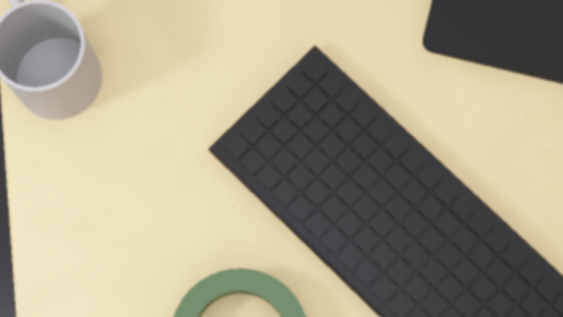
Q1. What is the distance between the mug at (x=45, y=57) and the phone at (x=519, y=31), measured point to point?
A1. 41.4 centimeters

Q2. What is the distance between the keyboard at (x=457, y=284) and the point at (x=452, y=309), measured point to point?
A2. 2.1 centimeters

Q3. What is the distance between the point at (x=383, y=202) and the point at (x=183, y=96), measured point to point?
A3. 19.7 centimeters

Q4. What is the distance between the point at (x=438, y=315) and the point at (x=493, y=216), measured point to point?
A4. 9.4 centimeters

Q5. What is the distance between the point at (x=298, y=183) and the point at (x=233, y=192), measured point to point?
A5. 5.8 centimeters

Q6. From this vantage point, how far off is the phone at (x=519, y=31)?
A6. 91.8 centimeters

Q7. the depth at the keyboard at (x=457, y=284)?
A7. 85.6 centimeters

